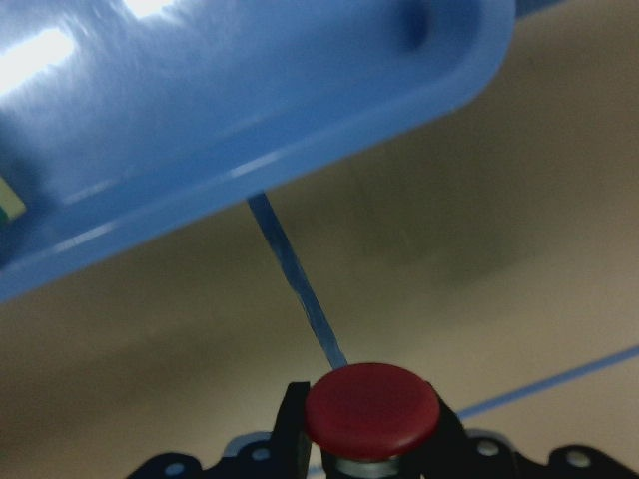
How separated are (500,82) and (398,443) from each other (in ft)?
0.56

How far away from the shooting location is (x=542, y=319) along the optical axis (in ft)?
0.91

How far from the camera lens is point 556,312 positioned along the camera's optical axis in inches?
10.85

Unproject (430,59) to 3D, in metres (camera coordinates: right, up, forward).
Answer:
(0.047, 0.080, 0.202)

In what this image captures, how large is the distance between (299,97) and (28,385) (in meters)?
0.22

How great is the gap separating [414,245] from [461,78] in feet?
0.29

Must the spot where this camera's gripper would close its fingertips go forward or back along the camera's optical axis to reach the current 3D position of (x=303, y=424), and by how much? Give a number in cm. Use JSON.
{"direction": "back", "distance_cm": 2.9}

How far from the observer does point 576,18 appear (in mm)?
207

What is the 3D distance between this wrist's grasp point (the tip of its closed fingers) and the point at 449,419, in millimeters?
40

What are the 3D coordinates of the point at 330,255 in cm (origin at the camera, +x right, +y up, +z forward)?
(0.5, -0.8, 24.3)

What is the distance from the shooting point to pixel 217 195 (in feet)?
0.66

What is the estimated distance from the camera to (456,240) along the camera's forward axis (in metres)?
0.25

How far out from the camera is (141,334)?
0.25 metres

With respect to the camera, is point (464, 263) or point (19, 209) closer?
point (19, 209)

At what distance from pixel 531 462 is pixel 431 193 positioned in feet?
0.47

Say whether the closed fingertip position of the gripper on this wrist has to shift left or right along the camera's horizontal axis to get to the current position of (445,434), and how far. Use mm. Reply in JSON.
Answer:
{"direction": "right", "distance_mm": 20}

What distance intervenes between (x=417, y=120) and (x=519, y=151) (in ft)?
0.23

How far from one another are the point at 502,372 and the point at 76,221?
0.26 meters

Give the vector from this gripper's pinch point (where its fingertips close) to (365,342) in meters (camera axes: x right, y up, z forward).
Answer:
(0.013, -0.002, 0.109)

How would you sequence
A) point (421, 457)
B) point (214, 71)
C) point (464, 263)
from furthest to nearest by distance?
point (464, 263) → point (214, 71) → point (421, 457)

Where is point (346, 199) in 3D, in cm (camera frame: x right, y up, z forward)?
(1.2, 2.1, 23.0)

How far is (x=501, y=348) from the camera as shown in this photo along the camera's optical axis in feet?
0.93

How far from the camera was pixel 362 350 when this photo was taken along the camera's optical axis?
27.2 centimetres

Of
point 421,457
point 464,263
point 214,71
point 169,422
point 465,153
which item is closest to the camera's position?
point 421,457

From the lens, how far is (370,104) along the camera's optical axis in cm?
20.5
